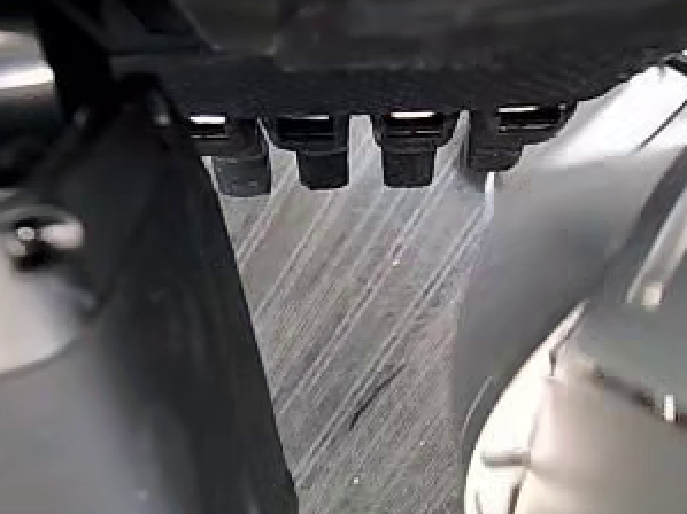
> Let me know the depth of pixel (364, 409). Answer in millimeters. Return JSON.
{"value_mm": 646}
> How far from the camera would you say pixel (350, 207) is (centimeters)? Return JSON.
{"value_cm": 63.1}
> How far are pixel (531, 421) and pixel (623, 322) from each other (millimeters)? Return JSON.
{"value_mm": 25}
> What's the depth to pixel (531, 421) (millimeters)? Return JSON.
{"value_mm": 127}
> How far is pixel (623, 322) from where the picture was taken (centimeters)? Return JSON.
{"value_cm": 11.8}
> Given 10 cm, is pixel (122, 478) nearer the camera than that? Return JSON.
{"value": true}
